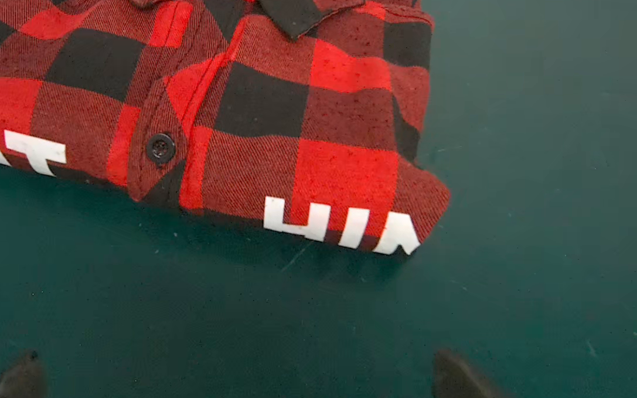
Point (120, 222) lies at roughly 17.4 centimeters from the camera.
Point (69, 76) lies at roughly 16.4 centimeters from the camera.
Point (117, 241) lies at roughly 16.9 centimeters from the camera.
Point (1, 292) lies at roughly 14.8 centimeters from the camera.
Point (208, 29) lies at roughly 18.3 centimeters from the camera.
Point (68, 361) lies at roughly 14.2 centimeters from the camera.
